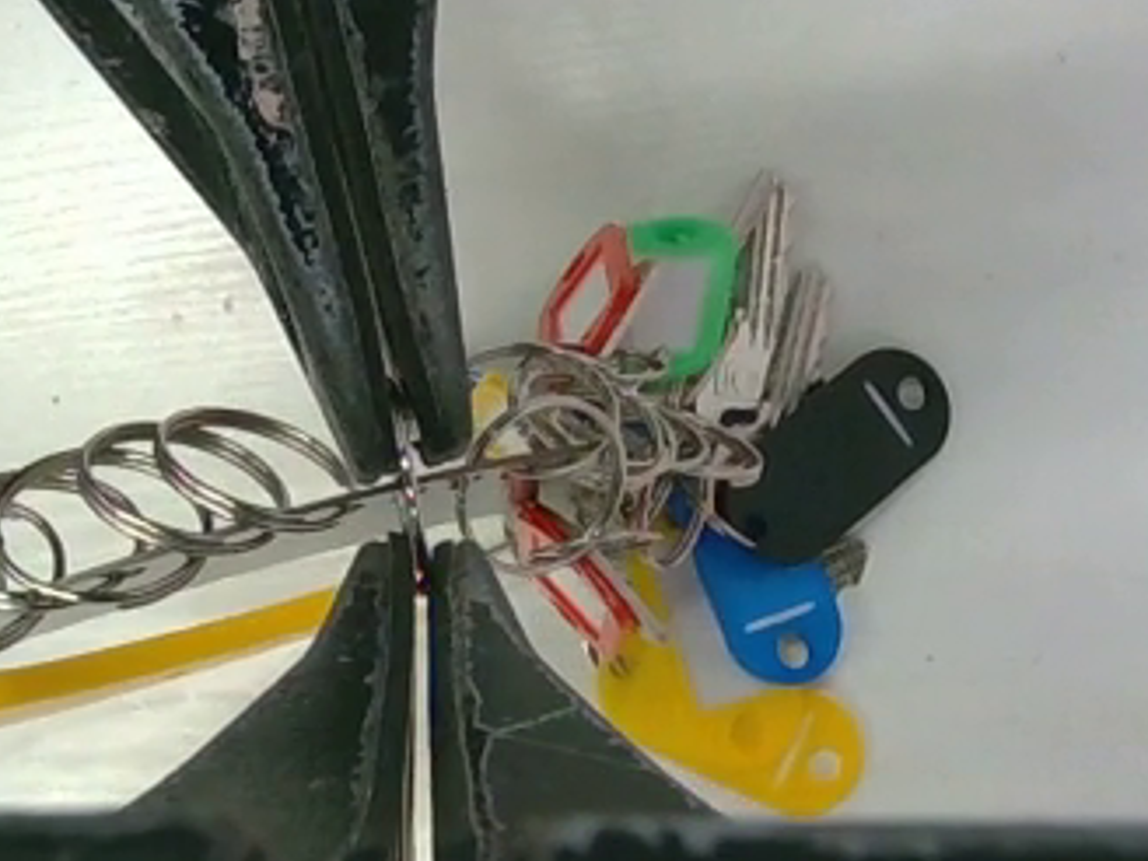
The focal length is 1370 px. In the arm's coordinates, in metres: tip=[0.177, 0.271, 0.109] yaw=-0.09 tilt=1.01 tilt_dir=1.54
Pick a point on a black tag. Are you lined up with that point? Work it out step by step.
Black tag: pixel (859, 428)
Spot straight below the gripper: (484, 571)
Gap right in the picture ~ 0.065 m
Gap up in the picture ~ 0.024 m
Picture right, in the arm's axes = (cos(yaw), sin(yaw)) = (cos(-0.09), sin(-0.09)) = (0.996, -0.090)
Picture up, in the arm's axes = (-sin(yaw), cos(yaw)) = (0.090, 0.996)
Move = gap right * picture right + gap up * picture up = 0.065 * (0.996, -0.090) + 0.024 * (0.090, 0.996) = (0.067, 0.018) m
New position = tip + move = (0.177, 0.271) + (0.067, 0.018) = (0.244, 0.289) m
Distance to move = sqrt(0.067**2 + 0.018**2) = 0.069 m
Lined up (within 0.02 m)? 0.069 >= 0.02, so no
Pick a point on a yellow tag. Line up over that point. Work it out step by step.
Yellow tag: pixel (782, 750)
Spot straight below the gripper: (484, 571)
Gap right in the picture ~ 0.052 m
Gap up in the picture ~ -0.031 m
Picture right, in the arm's axes = (cos(yaw), sin(yaw)) = (cos(-0.09), sin(-0.09)) = (0.996, -0.090)
Picture up, in the arm's axes = (-sin(yaw), cos(yaw)) = (0.090, 0.996)
Move = gap right * picture right + gap up * picture up = 0.052 * (0.996, -0.090) + (-0.031) * (0.090, 0.996) = (0.049, -0.036) m
New position = tip + move = (0.177, 0.271) + (0.049, -0.036) = (0.226, 0.235) m
Distance to move = sqrt(0.049**2 + (-0.036)**2) = 0.061 m
Lined up already (within 0.02 m)? 0.061 >= 0.02, so no
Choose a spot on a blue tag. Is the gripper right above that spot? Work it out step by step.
Blue tag: pixel (775, 610)
Spot straight below the gripper: (484, 571)
Gap right in the picture ~ 0.051 m
Gap up in the picture ~ -0.007 m
Picture right, in the arm's axes = (cos(yaw), sin(yaw)) = (cos(-0.09), sin(-0.09)) = (0.996, -0.090)
Picture up, in the arm's axes = (-sin(yaw), cos(yaw)) = (0.090, 0.996)
Move = gap right * picture right + gap up * picture up = 0.051 * (0.996, -0.090) + (-0.007) * (0.090, 0.996) = (0.050, -0.012) m
New position = tip + move = (0.177, 0.271) + (0.050, -0.012) = (0.227, 0.259) m
Distance to move = sqrt(0.050**2 + (-0.012)**2) = 0.051 m
Lined up (within 0.02 m)? 0.051 >= 0.02, so no
